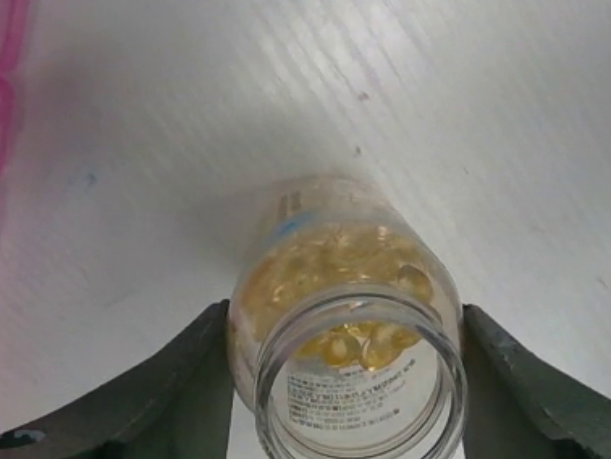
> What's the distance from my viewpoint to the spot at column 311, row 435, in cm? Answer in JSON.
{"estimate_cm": 12.1}
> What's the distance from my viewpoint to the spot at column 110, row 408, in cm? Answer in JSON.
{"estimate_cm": 8.9}
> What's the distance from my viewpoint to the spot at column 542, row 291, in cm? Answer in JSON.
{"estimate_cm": 21.5}
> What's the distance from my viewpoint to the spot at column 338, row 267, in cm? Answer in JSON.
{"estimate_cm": 11.8}
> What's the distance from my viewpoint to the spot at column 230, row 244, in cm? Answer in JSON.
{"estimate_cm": 19.6}
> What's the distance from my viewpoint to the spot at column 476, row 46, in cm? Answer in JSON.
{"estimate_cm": 19.1}
